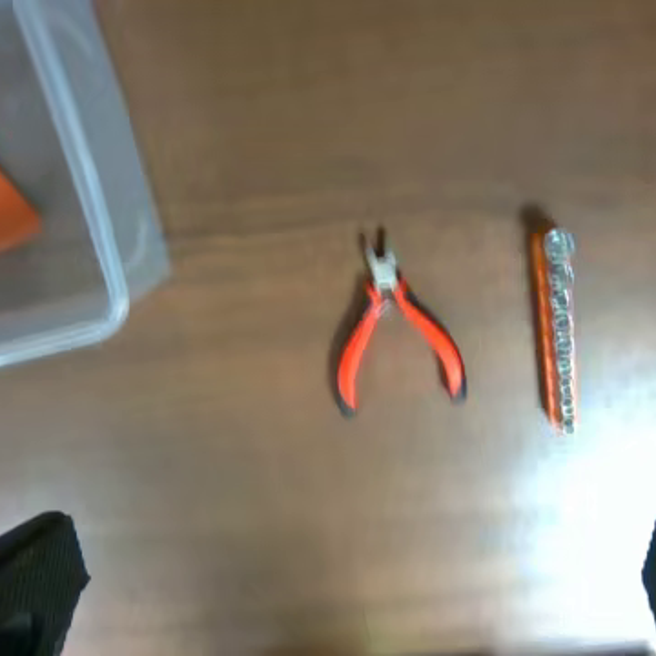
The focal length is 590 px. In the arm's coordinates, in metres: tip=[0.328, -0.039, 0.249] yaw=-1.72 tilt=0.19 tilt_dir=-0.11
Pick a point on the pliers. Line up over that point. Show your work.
Pliers: at (389, 290)
Spot straight below the gripper: (363, 280)
Error right in the image ~ 0.014 m
Error up in the image ~ -0.005 m
Image right, in the arm's axes = (cos(yaw), sin(yaw)) = (cos(-1.72), sin(-1.72)) = (-0.149, -0.989)
Image up, in the arm's axes = (-sin(yaw), cos(yaw)) = (0.989, -0.149)
Move = error right * image right + error up * image up = 0.014 * (-0.149, -0.989) + (-0.005) * (0.989, -0.149) = (-0.007, -0.013) m
New position = tip + move = (0.328, -0.039) + (-0.007, -0.013) = (0.321, -0.052) m
Distance to move = sqrt((-0.007)**2 + (-0.013)**2) = 0.015 m
Lined up before moving (within 0.02 m)? 0.015 < 0.02, so yes
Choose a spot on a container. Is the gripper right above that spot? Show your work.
Container: at (8, 61)
Spot straight below the gripper: (363, 280)
Error right in the image ~ -0.196 m
Error up in the image ~ 0.120 m
Image right, in the arm's axes = (cos(yaw), sin(yaw)) = (cos(-1.72), sin(-1.72)) = (-0.149, -0.989)
Image up, in the arm's axes = (-sin(yaw), cos(yaw)) = (0.989, -0.149)
Move = error right * image right + error up * image up = -0.196 * (-0.149, -0.989) + 0.120 * (0.989, -0.149) = (0.148, 0.176) m
New position = tip + move = (0.328, -0.039) + (0.148, 0.176) = (0.476, 0.137) m
Distance to move = sqrt(0.148**2 + 0.176**2) = 0.230 m
Lined up (within 0.02 m)? 0.230 >= 0.02, so no
